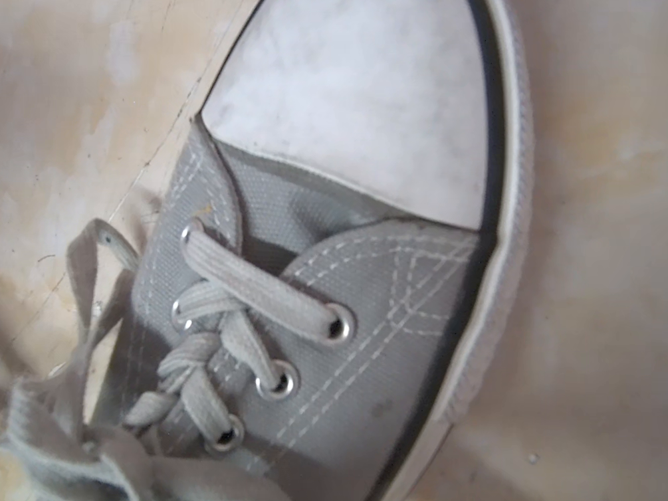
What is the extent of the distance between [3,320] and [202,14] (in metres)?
0.147

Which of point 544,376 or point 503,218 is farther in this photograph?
point 544,376

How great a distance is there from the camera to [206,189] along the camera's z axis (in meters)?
0.103

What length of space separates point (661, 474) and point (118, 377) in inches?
5.08

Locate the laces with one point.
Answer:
(259, 283)

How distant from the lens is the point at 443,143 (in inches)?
3.75

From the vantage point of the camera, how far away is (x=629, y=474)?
112 millimetres

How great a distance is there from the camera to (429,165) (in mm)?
95

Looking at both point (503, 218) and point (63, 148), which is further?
point (63, 148)

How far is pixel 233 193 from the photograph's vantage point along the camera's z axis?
102 mm

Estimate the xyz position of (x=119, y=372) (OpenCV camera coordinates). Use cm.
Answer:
(-5.7, 3.0, 10.7)

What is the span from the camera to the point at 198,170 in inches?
4.17

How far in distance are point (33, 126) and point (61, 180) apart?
30 millimetres

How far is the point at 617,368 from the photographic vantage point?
115mm

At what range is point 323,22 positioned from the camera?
0.101 m

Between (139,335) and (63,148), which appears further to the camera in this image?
(63,148)

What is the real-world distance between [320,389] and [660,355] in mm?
76

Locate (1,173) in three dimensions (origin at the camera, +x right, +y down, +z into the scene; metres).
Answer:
(-0.152, -0.034, 0.184)
